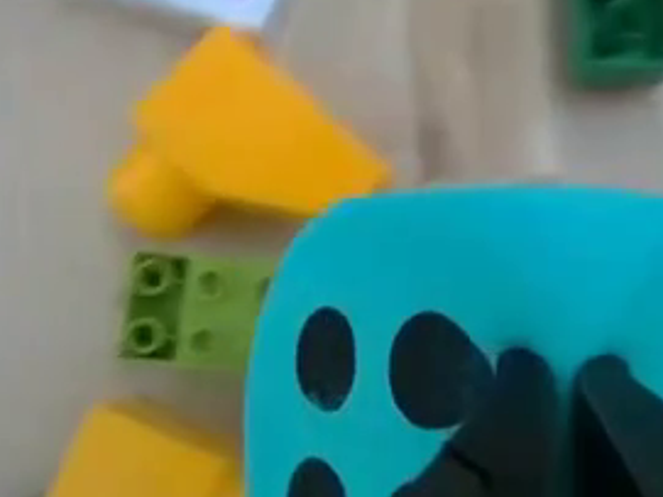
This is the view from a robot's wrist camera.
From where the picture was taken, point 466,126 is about twenty-five centimetres away.
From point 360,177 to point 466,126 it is five centimetres.
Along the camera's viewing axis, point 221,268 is twenty-three centimetres out.
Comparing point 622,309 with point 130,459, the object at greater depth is point 130,459.
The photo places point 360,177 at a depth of twenty-two centimetres.
